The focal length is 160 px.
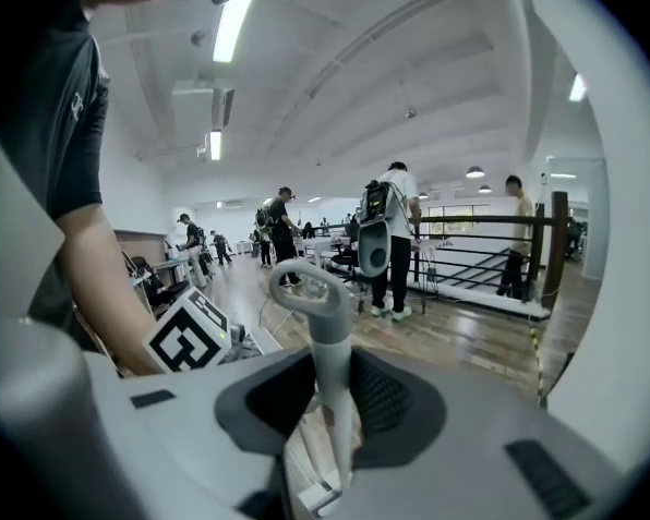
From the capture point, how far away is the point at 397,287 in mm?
1441

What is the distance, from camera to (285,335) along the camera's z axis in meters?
1.543

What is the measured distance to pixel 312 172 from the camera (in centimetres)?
468.3

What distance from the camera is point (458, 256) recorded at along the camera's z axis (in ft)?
5.407

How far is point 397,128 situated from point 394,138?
44.5cm

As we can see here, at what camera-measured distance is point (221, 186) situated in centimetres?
398.7

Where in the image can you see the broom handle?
(317, 341)

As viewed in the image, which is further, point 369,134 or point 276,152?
point 276,152

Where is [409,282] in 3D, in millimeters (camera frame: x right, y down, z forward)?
(1214, 329, 2189)

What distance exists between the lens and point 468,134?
2.762 m

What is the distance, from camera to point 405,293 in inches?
57.43

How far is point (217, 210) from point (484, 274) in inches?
267.94

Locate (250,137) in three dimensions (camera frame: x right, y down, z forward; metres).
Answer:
(-1.800, -2.893, 3.260)

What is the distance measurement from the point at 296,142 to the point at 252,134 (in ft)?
3.632

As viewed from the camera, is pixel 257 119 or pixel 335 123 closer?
pixel 257 119

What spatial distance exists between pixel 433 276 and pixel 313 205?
4.157 metres

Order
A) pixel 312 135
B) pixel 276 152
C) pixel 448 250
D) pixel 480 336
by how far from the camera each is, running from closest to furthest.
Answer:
pixel 480 336
pixel 448 250
pixel 312 135
pixel 276 152

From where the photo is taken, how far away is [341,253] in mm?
2463
